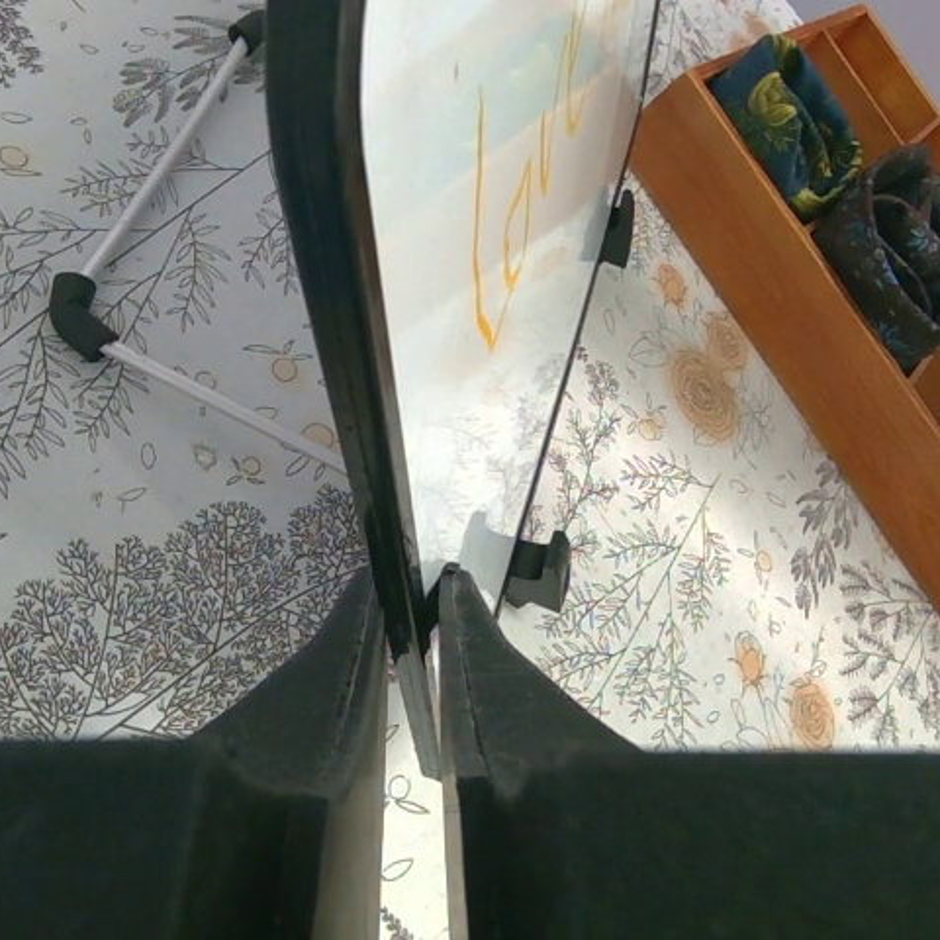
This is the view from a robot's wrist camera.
[request] Left or right: which way must the jaws travel to line up with the whiteboard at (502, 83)?
1) right
2) left
[reply] 1)
[request] Estimate the camera's range to the whiteboard.
1) 6 cm
2) 22 cm
3) 11 cm
[reply] 3)
